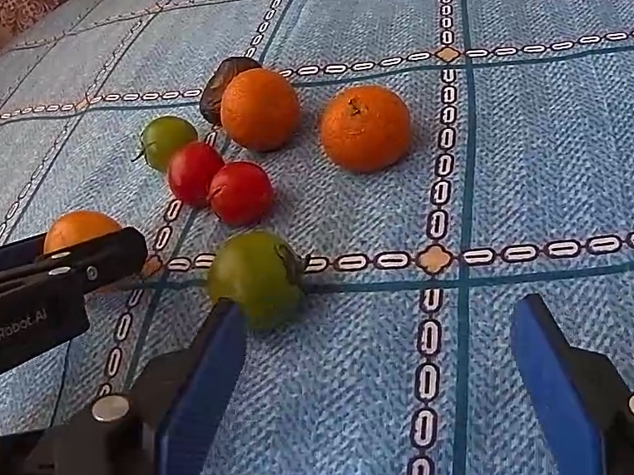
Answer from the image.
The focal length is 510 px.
1. If a cloth were dragged sideways across the view toward the left, which would be the final one it met, the green tomato at [164, 136] or the orange fruit at [367, 121]?
the green tomato
2. Pushing a blind up over this picture from the bottom, which disappears first: the green fruit at [256, 271] or the green tomato at [164, 136]?
the green fruit
3. Is the green tomato at [164, 136] closer to the left or right edge of the photo?
left
4. Which of the orange fruit at [367, 121] or the green fruit at [256, 271] could be slid left, as the camera sees it, without getting any closer to the other?
the green fruit
